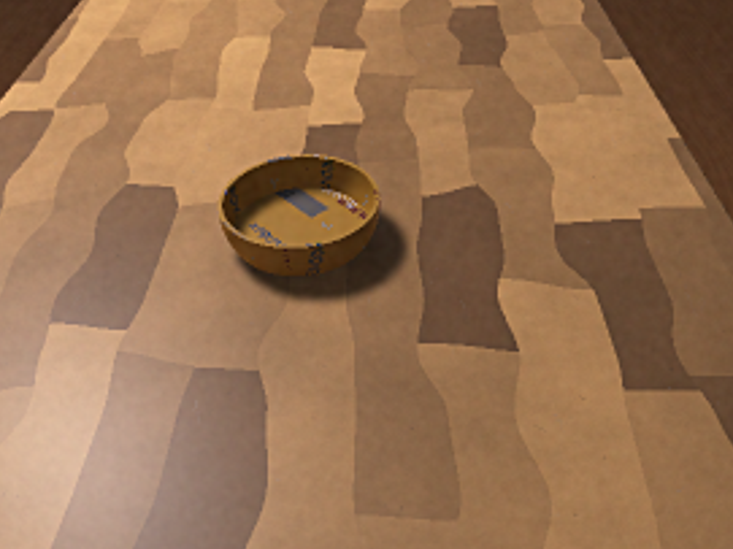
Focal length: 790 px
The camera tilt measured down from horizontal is 40°.
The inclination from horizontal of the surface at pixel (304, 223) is 0°.
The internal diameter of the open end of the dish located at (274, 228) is 9.1 centimetres.
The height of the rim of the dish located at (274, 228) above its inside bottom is 2.1 centimetres.
